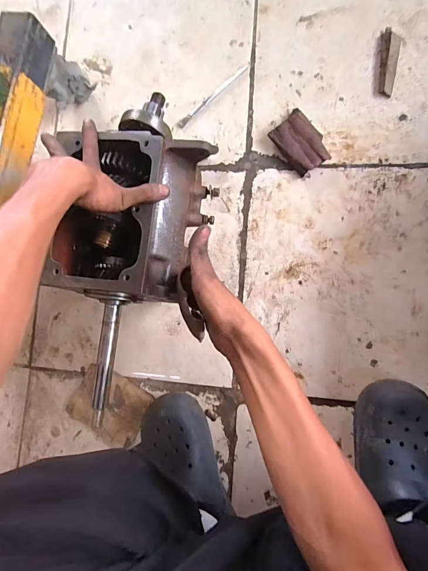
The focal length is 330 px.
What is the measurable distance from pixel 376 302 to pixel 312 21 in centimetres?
52.9

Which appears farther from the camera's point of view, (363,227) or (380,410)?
(363,227)

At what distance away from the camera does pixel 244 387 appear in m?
0.337

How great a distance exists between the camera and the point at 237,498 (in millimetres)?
548

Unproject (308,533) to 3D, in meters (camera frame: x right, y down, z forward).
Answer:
(0.085, 0.223, 0.294)

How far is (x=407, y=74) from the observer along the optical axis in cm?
56.3

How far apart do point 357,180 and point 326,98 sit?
0.540ft

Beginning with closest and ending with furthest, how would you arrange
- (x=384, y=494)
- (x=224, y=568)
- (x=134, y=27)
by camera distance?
1. (x=224, y=568)
2. (x=384, y=494)
3. (x=134, y=27)

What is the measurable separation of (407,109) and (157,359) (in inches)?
24.22

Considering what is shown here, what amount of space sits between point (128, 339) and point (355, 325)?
39.8 cm

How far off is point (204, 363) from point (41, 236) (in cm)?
39.3

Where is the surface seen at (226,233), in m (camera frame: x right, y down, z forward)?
(0.022, -0.095, 0.598)

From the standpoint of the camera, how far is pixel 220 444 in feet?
1.849

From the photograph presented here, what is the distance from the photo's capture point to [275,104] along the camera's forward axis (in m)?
0.603

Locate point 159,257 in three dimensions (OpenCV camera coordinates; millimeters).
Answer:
(-71, -37, 422)

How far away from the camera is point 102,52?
2.207 feet

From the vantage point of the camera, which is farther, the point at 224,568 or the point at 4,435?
the point at 4,435

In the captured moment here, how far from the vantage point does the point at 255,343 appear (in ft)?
1.062

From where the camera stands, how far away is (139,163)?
17.31 inches

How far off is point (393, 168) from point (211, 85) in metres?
0.368

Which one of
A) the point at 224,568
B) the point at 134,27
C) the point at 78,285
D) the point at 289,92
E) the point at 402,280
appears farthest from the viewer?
the point at 134,27

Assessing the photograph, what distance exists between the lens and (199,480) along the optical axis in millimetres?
493

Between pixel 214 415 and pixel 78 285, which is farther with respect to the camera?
pixel 214 415
